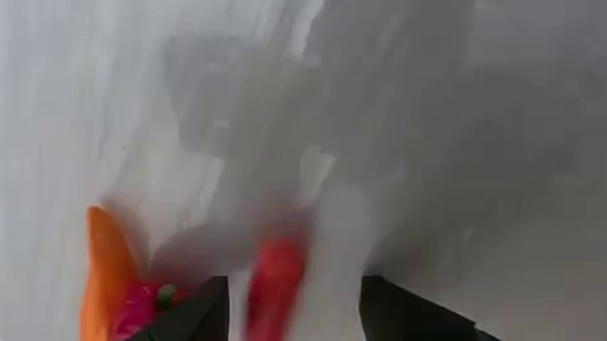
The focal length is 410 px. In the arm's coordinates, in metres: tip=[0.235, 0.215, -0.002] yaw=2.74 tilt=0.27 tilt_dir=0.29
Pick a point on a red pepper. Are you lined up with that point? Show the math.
Red pepper: at (272, 305)
Spot straight below the gripper: (300, 301)
Gap right in the image: about -0.007 m
Gap up in the image: about -0.001 m
Image right, in the arm's axes = (cos(yaw), sin(yaw)) = (cos(2.74), sin(2.74)) = (-0.920, 0.391)
Image up, in the arm's axes = (-sin(yaw), cos(yaw)) = (-0.391, -0.920)
Move = gap right * image right + gap up * image up = -0.007 * (-0.920, 0.391) + (-0.001) * (-0.391, -0.920) = (0.007, -0.002) m
Target = tip + move = (0.235, 0.215) + (0.007, -0.002) = (0.242, 0.213) m
Length of the move = sqrt(0.007^2 + (-0.002)^2) = 0.007 m
Lined up (within 0.02 m)? 0.007 < 0.02, so yes
